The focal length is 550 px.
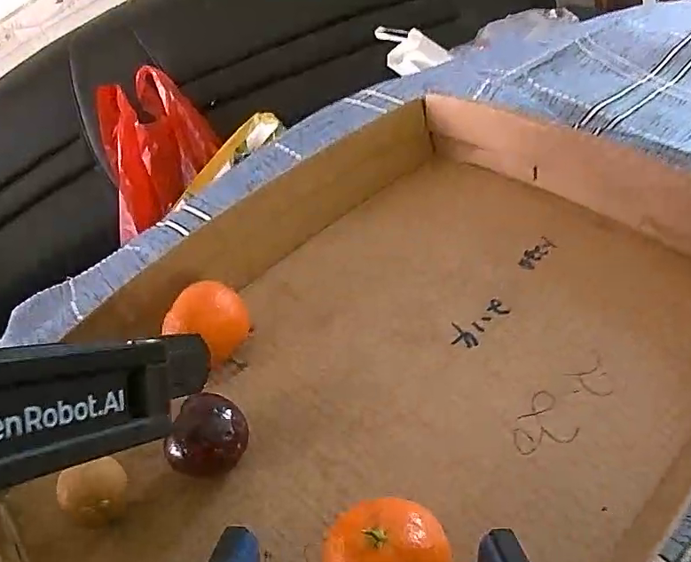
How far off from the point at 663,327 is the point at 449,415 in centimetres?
9.1

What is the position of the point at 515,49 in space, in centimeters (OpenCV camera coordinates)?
(12.9, -18.9, 39.1)

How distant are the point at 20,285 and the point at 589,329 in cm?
119.8

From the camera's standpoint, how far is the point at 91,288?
10.79 inches

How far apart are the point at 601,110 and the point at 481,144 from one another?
105 millimetres

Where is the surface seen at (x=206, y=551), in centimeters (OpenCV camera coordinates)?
(-4.7, 8.7, 16.0)

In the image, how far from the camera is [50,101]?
38.95 inches

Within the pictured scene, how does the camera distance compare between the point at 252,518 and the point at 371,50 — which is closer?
the point at 252,518

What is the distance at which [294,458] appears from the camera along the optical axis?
179 millimetres

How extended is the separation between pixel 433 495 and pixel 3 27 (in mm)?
1425

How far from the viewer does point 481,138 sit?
0.274m

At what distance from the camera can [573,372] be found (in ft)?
0.581

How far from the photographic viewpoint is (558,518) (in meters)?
0.141

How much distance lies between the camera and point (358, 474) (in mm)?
168

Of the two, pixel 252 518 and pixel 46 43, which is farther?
pixel 46 43

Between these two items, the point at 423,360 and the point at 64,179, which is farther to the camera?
the point at 64,179

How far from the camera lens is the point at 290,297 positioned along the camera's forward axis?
24.1 centimetres

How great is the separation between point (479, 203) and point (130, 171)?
835 mm

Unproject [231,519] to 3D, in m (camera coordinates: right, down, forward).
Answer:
(-0.039, 0.078, 0.166)

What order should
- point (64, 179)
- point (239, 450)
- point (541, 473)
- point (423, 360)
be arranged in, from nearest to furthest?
point (541, 473) → point (239, 450) → point (423, 360) → point (64, 179)

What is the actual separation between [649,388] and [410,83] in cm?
28.5

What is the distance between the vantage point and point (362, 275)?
241mm

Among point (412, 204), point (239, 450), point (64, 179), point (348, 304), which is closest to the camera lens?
point (239, 450)
